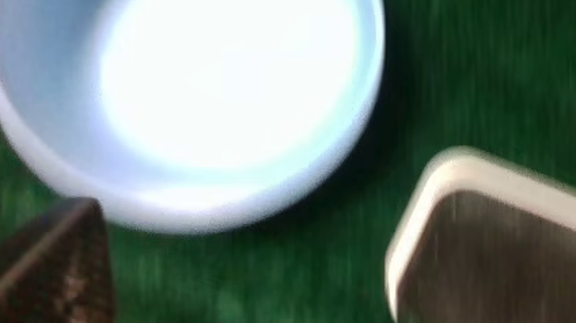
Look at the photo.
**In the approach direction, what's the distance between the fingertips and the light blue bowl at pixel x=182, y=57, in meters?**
0.169 meters.

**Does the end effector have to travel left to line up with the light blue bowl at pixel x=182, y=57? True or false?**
True.

